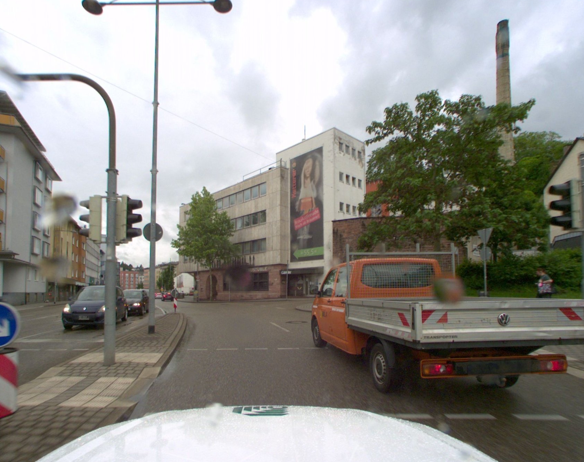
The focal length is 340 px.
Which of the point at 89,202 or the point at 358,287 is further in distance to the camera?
the point at 89,202

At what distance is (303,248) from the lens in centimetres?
3722

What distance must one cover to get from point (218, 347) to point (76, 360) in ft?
10.2

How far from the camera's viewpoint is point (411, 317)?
11.8 feet

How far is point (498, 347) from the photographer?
3314 millimetres

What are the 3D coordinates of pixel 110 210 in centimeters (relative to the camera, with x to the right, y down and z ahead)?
(-341, -39, 609)

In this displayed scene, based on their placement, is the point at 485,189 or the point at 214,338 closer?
the point at 214,338

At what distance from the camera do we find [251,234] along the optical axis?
41556 millimetres

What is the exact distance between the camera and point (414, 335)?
360 cm

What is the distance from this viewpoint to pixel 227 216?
45.9 metres

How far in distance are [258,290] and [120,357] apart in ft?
112

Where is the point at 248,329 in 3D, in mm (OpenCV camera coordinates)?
(-1508, 3367, 11290)

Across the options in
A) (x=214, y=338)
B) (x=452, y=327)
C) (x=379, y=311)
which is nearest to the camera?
(x=452, y=327)

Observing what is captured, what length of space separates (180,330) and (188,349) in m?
3.01

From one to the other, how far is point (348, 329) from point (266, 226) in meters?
34.6

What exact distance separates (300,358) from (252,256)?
34770 mm

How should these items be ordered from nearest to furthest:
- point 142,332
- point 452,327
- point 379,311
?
point 452,327 < point 379,311 < point 142,332

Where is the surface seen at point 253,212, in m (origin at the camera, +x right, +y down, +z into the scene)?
(-4.94, -2.15, 41.93)

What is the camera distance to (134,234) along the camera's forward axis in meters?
6.02

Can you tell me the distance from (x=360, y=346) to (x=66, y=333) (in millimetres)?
4116

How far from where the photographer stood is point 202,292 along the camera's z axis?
48.7 m

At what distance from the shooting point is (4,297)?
30128mm
